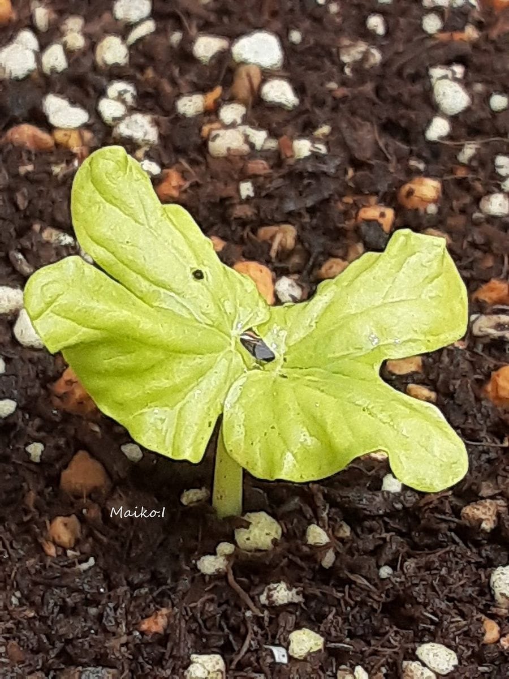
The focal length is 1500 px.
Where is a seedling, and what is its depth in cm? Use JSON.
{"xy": [242, 343], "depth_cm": 17.8}
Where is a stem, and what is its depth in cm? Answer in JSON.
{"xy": [227, 482], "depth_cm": 17.9}
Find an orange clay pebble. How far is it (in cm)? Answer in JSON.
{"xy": [83, 476], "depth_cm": 18.4}
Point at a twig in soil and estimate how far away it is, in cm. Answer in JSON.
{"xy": [241, 593], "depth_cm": 17.5}
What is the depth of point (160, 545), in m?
0.180
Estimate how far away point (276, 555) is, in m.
0.179
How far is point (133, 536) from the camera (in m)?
0.180
